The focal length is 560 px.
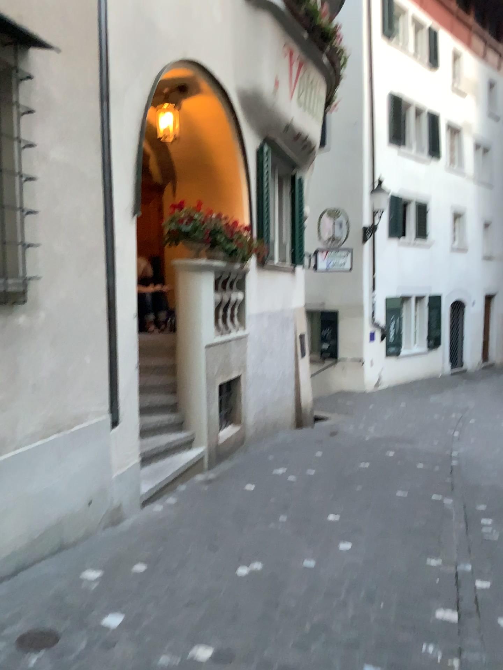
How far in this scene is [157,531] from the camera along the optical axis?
4.07m

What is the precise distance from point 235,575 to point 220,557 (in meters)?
0.30

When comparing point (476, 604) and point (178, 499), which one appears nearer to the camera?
point (476, 604)

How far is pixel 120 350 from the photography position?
427 cm

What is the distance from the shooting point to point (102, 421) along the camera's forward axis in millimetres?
4055

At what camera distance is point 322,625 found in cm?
280

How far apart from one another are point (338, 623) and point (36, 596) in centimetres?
157

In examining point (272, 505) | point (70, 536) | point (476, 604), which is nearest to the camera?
point (476, 604)

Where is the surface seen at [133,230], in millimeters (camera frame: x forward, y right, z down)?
(4484, -938, -782)

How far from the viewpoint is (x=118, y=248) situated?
4.19 m

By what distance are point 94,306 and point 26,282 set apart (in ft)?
2.37

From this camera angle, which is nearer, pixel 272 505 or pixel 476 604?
pixel 476 604

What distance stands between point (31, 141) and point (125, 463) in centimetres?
245

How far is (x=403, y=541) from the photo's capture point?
161 inches

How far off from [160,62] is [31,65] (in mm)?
1651

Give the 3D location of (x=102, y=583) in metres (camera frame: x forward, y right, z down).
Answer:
(3.12, -0.83, 1.43)

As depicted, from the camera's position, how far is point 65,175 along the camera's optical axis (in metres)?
3.58

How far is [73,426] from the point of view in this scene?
3.71 metres

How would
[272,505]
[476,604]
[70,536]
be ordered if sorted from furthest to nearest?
[272,505] → [70,536] → [476,604]

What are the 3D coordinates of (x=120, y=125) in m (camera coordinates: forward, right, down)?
(4.25, -0.99, -1.54)

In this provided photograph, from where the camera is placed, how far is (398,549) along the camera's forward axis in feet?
13.0

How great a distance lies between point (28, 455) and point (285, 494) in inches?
94.3
